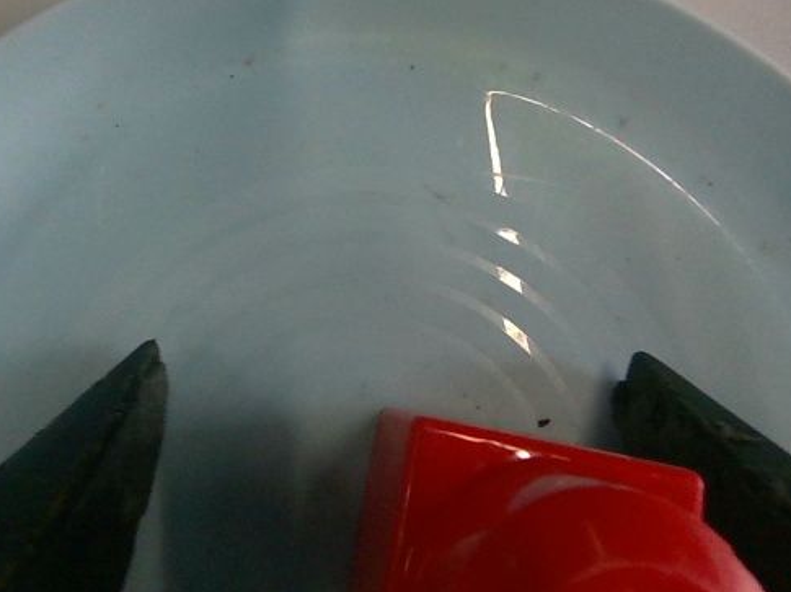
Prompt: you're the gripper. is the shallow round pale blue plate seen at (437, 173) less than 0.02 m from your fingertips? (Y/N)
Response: N

